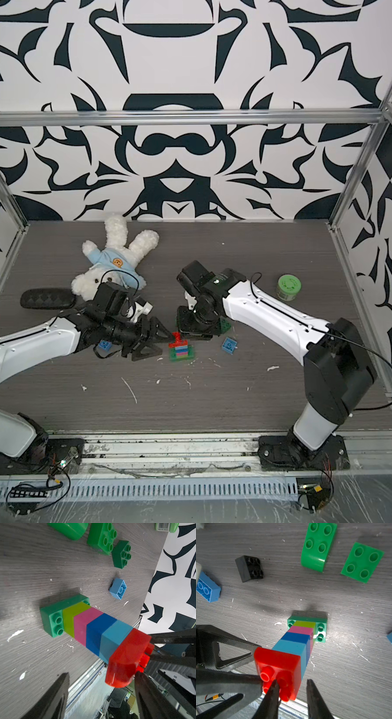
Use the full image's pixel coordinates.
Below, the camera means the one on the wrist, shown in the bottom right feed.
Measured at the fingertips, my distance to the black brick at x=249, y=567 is 15.9 centimetres.
